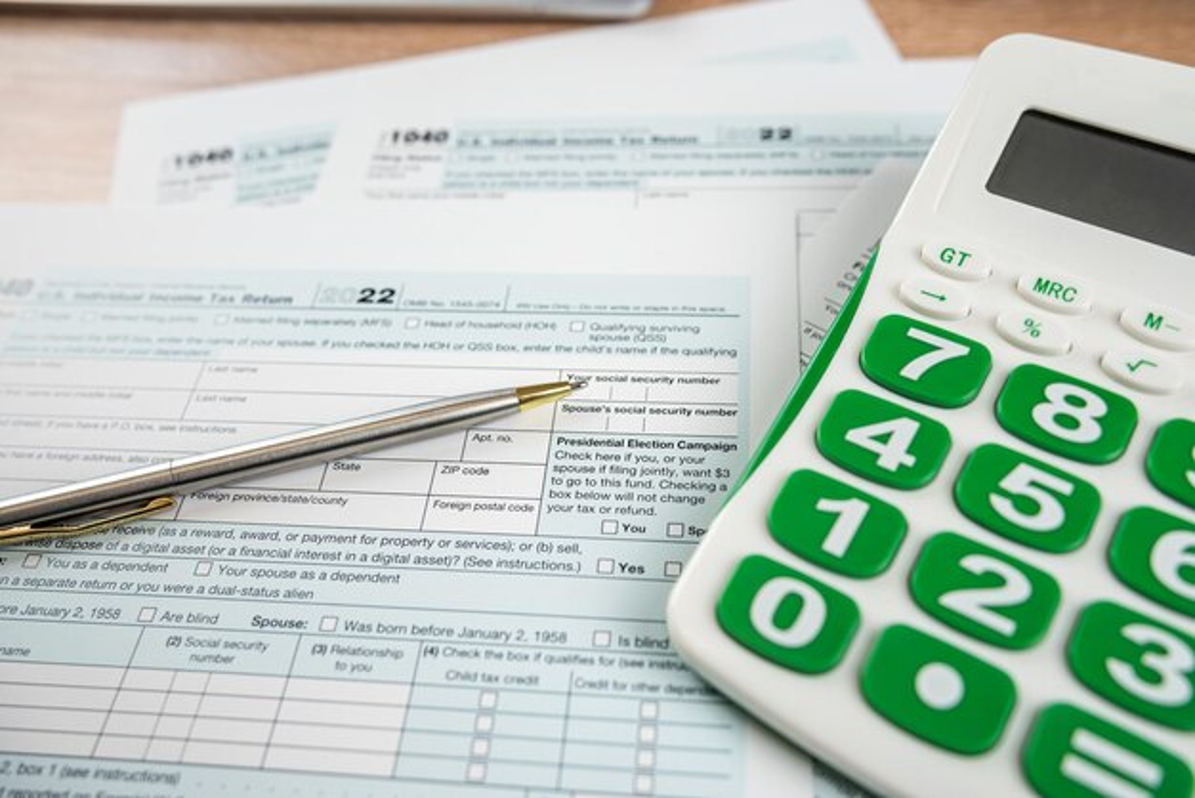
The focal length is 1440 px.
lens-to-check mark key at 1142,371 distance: 23.7 centimeters
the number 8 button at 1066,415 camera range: 23.5 centimeters
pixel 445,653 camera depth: 23.8 centimeters
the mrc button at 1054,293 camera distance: 24.7 centimeters
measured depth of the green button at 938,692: 21.2 centimeters
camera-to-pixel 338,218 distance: 30.4 centimeters
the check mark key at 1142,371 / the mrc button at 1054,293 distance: 2.0 centimeters
